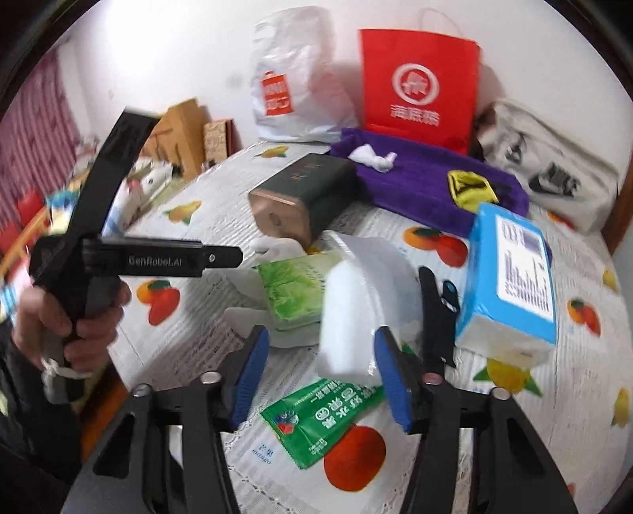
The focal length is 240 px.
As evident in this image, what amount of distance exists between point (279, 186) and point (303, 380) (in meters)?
0.20

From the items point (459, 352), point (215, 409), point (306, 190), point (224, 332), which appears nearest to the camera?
point (215, 409)

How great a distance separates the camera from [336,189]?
27.6cm

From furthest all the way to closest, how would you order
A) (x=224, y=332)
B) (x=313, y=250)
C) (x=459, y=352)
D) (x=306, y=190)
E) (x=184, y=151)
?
(x=184, y=151)
(x=313, y=250)
(x=306, y=190)
(x=224, y=332)
(x=459, y=352)

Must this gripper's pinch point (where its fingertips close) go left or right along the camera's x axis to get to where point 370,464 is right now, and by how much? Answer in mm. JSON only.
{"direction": "right", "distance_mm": 33}

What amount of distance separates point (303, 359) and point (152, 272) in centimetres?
13.4

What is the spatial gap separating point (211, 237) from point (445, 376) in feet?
1.03

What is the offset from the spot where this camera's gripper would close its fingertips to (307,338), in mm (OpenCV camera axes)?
(-13, 22, 69)

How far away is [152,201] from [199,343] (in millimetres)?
1077

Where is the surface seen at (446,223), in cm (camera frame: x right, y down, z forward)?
(15.6, -5.6, 27.4)

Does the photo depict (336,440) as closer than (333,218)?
Yes

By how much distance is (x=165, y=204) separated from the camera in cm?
38.9

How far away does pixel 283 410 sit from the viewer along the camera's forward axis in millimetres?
158

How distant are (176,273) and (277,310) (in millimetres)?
77

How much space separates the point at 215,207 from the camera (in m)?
0.36

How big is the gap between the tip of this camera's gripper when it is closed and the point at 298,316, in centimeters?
5.0

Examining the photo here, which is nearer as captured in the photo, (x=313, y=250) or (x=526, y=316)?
(x=526, y=316)

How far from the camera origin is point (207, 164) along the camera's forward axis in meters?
0.71

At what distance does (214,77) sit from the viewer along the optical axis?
62.9cm

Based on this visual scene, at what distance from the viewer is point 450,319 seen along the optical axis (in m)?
0.20

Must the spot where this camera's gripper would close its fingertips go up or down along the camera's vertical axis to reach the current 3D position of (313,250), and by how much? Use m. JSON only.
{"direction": "up", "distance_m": 0.058}

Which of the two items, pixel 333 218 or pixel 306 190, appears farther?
pixel 333 218

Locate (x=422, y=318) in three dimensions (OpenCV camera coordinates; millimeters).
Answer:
(89, 44, 198)

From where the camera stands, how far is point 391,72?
33.9 cm

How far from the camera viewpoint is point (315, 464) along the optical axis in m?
0.13

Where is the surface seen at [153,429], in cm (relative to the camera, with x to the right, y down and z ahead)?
(-5.1, 4.9, 4.8)

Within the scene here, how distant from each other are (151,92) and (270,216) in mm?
1326
